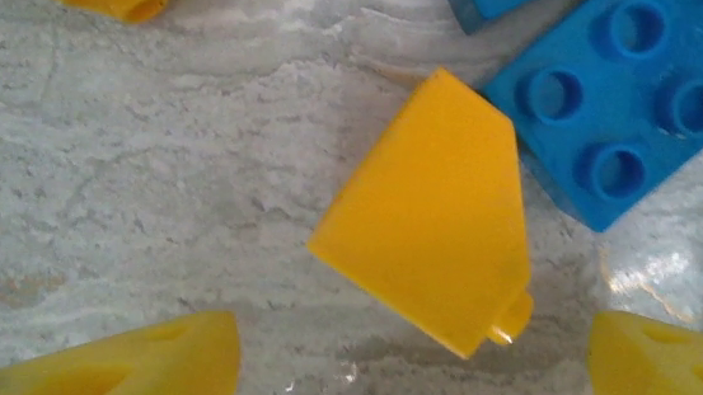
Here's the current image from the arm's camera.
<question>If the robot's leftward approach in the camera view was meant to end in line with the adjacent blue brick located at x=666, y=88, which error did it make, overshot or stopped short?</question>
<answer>Overshot.</answer>
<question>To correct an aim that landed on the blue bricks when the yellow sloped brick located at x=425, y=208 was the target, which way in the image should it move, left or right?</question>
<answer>Left.</answer>
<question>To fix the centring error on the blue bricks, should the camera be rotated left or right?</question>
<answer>Right.</answer>
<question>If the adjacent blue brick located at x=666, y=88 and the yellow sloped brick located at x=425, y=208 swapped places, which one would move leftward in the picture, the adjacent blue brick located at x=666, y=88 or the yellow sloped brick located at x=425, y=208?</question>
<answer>The adjacent blue brick.</answer>
